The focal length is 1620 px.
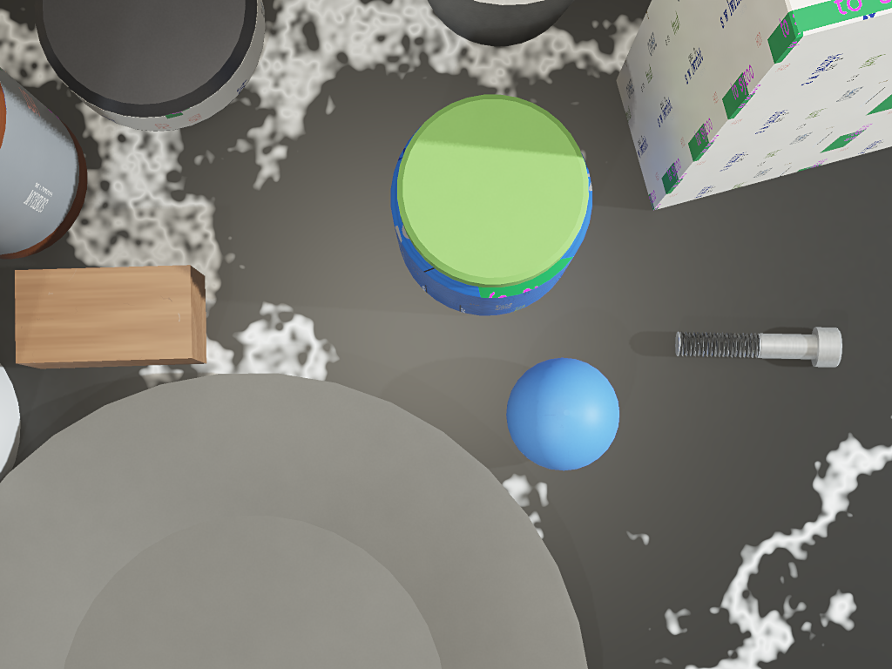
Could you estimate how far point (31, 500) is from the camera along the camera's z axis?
61.9 cm

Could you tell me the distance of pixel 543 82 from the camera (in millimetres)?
646

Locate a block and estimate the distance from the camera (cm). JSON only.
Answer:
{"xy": [110, 316], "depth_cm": 60.2}

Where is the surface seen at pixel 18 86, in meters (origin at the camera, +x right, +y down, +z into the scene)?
(-0.148, -0.086, 0.561)

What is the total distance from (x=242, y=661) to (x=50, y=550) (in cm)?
8.5

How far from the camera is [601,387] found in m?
0.602

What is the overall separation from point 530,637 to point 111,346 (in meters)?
0.192

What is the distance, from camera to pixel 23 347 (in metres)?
0.601

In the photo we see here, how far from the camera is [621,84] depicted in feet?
2.082

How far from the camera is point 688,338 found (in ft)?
2.057

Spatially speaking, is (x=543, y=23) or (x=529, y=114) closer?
(x=529, y=114)

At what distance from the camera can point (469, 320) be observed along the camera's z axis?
2.095 ft

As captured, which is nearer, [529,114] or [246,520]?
[529,114]

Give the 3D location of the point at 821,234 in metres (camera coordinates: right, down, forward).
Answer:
(0.149, -0.040, 0.641)

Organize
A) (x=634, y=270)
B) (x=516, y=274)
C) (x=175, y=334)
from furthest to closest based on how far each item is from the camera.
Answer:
(x=634, y=270) → (x=175, y=334) → (x=516, y=274)

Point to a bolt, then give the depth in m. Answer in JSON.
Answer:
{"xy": [766, 346], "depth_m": 0.625}

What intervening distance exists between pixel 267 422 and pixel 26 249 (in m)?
0.116

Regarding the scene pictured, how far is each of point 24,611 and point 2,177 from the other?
17.9 cm

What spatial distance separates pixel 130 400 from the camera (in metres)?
0.619
